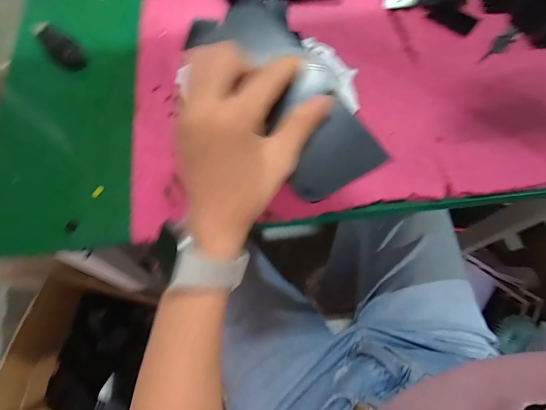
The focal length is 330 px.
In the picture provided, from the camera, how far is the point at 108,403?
2.698 feet

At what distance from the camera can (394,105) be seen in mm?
368

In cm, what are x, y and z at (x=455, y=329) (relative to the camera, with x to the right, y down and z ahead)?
(23.7, 16.2, 48.7)

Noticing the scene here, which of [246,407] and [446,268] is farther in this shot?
[446,268]

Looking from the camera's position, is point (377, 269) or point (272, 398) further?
point (377, 269)

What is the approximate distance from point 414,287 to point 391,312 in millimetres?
48

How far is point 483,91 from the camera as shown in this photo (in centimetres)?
37.3

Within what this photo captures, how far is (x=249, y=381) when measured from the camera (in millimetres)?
471

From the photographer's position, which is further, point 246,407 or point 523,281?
point 523,281

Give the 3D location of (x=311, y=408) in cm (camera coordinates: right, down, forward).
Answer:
(4.1, 23.4, 41.3)

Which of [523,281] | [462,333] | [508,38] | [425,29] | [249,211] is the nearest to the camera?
[249,211]

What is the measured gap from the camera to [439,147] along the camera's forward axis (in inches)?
13.79

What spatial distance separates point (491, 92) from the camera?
14.66 inches

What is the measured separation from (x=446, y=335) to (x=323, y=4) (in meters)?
0.459

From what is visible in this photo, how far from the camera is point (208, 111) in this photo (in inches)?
7.71

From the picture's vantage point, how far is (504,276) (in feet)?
3.172

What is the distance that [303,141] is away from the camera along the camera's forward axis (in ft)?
0.751

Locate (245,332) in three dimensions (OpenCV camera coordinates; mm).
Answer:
(-45, 190, 519)

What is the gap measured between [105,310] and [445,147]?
0.945m

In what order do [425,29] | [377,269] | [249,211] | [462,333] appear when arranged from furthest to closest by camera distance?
1. [377,269]
2. [462,333]
3. [425,29]
4. [249,211]

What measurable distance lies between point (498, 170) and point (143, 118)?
0.353 m

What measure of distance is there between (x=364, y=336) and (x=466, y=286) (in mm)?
167

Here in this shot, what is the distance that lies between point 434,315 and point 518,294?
620 millimetres
